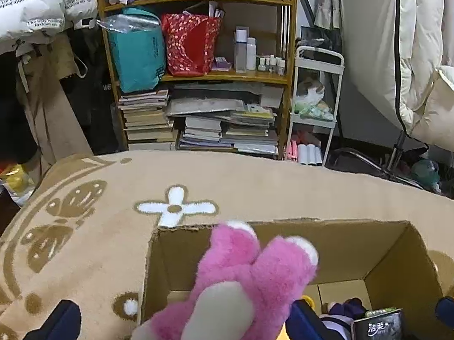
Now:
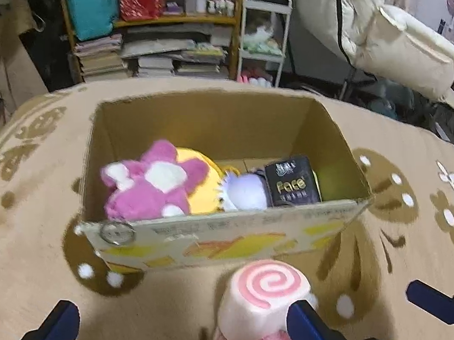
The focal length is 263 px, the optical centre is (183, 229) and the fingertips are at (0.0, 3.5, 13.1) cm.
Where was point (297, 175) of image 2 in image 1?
[388, 337]
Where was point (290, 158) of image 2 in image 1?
[383, 313]
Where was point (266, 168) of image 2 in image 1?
[354, 321]
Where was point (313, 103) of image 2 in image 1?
[407, 229]
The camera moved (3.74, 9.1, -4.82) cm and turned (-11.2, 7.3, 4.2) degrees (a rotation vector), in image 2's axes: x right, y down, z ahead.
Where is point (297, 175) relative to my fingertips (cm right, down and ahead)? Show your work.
Same point in image 1: (388, 337)
Lens distortion: too large to triangulate
Depth by eye ≈ 22.5 cm
Right of the camera ≈ 10.6 cm
Down from the camera ≈ -5.0 cm
From the fingertips = (right, down, depth) - fingertips = (10.6, -5.0, 22.5) - (0.0, 3.5, 13.1) = (10.6, -8.5, 9.4) cm
Between the fingers? no
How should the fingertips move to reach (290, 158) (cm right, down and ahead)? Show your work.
Same point in image 1: (383, 313)
Lens distortion: too large to triangulate
Depth by eye ≈ 22.9 cm
Right of the camera ≈ 10.2 cm
Down from the camera ≈ -6.7 cm
From the fingertips = (right, down, depth) - fingertips = (10.2, -6.7, 22.9) - (0.0, 3.5, 13.1) = (10.2, -10.2, 9.8) cm
Between the fingers? no
